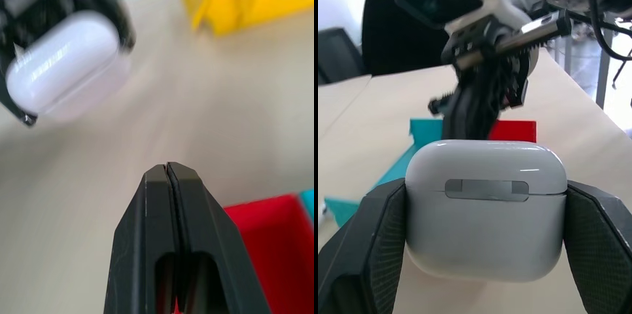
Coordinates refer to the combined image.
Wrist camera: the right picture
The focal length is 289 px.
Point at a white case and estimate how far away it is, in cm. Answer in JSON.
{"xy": [486, 206], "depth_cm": 8.7}
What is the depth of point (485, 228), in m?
0.087
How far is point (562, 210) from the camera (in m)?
0.089
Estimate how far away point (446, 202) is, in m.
0.088
